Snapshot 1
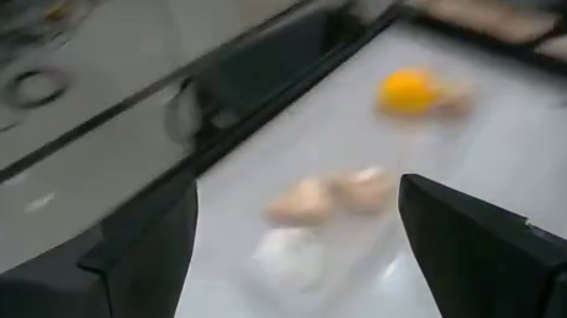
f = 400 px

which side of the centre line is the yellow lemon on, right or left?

right

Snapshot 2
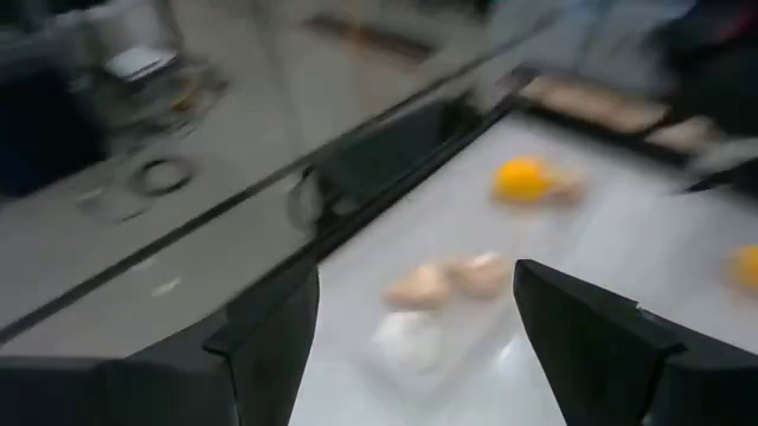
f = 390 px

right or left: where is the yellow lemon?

right

